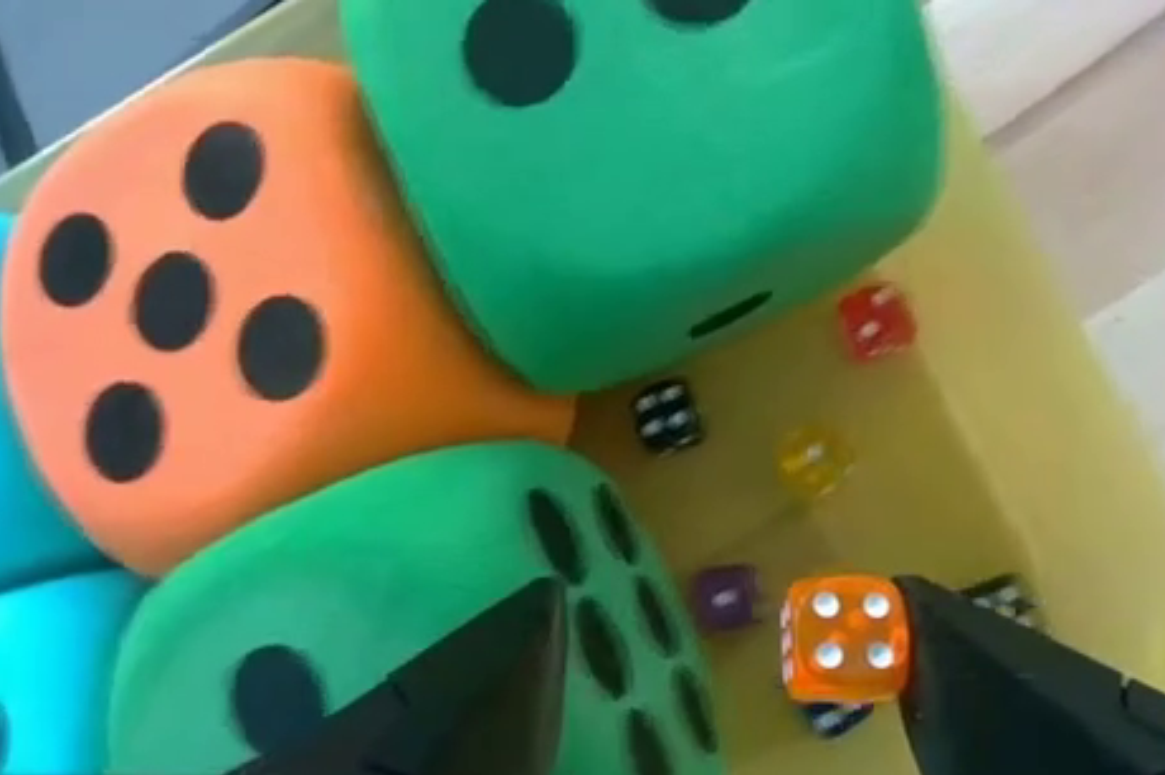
**Question:** First claim: the small red die near 880,320 is closer to the camera than the small orange die near 844,621. Second claim: the small orange die near 844,621 is closer to the camera than the small red die near 880,320. Which should be rejected, the first claim or the second claim?
**Answer:** the first claim

**Question:** Were this image turned on its side counterclockwise, would the small black die near 664,406 be shown above or below the small orange die near 844,621?
**Answer:** below

**Question:** Suppose the small red die near 880,320 leans over sideways onto the small black die near 664,406. Which side of the small red die near 880,320 should be propped, right or left, camera's view?
**Answer:** left

**Question:** Say someone nudges the translucent yellow tray near 1001,482 straight away from the middle of the picture. Would it slide left or right?
**Answer:** right

**Question:** Should a rope on the small red die near 880,320 be pulled rightwards to centre it in the frame?
**Answer:** no

